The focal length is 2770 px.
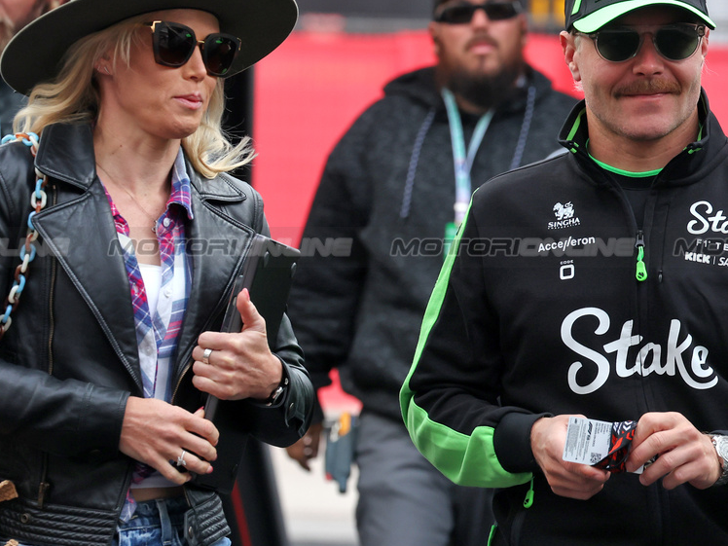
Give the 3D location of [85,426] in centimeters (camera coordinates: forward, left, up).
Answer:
(437, 44, -24)

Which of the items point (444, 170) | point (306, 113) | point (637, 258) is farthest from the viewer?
point (306, 113)

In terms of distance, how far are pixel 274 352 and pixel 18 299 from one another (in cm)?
70

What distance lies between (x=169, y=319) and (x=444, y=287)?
0.54 m

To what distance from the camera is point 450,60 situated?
27.2ft

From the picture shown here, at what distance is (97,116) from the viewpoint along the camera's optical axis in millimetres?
5057

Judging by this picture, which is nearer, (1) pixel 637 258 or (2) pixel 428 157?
(1) pixel 637 258

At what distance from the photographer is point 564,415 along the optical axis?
4494mm

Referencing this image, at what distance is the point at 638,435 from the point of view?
13.7ft

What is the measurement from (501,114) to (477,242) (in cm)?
339

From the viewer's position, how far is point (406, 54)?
1858 cm

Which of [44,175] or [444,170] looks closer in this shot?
[44,175]

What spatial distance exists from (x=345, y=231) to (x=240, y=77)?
2.11 feet

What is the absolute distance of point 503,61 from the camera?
27.1 ft

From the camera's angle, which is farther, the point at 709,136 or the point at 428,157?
the point at 428,157

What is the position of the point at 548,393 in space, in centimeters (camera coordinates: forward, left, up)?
(469, -31, -20)

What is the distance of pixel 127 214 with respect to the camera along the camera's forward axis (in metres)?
4.87

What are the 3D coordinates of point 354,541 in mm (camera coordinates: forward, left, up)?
(14420, 48, -1398)

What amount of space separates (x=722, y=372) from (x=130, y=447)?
99cm

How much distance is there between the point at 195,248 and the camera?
4.90 m

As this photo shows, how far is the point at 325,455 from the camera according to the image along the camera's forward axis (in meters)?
8.14

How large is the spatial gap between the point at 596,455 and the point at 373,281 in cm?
390

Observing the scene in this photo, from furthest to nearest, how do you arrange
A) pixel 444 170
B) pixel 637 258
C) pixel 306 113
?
pixel 306 113
pixel 444 170
pixel 637 258
